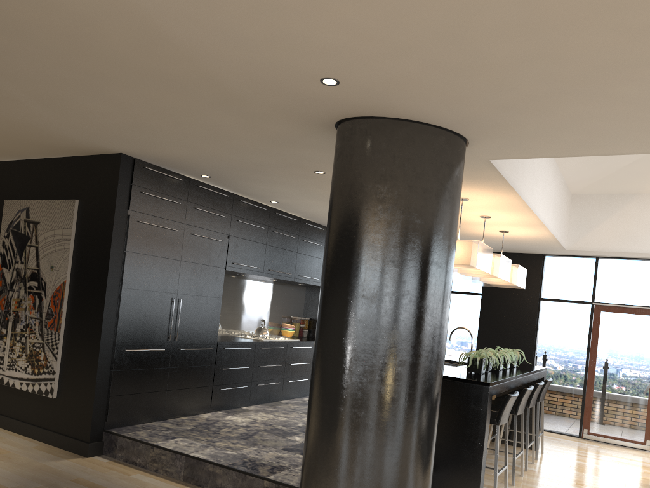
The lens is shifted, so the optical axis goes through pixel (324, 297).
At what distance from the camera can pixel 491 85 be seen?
9.21ft

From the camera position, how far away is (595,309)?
836cm

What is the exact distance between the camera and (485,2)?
6.86ft

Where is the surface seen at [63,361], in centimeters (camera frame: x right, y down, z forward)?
(-245, 60, 524)

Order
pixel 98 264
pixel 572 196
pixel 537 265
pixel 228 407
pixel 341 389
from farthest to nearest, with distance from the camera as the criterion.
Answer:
pixel 537 265 > pixel 572 196 > pixel 228 407 > pixel 98 264 > pixel 341 389

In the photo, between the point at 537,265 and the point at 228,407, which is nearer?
the point at 228,407

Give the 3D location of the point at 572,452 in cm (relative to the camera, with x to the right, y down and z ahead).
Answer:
(325, 202, 734)

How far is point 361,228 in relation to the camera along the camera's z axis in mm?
3428

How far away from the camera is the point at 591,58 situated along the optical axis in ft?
7.95

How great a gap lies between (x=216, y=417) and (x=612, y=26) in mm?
5183

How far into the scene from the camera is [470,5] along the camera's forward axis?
2.12 m

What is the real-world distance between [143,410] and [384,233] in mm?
3327

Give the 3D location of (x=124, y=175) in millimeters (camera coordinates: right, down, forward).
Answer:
(-1820, -1104, 5076)

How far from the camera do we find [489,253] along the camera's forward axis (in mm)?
5432

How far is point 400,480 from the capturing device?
3447 millimetres

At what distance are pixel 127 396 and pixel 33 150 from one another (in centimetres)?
249

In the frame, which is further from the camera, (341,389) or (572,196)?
(572,196)

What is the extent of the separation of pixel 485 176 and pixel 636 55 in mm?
2198

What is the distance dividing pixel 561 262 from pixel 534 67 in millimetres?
6757

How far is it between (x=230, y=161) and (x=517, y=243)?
15.4 ft

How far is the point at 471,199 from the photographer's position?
214 inches

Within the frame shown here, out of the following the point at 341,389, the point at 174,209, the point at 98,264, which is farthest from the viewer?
the point at 174,209

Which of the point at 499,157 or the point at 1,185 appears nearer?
the point at 499,157
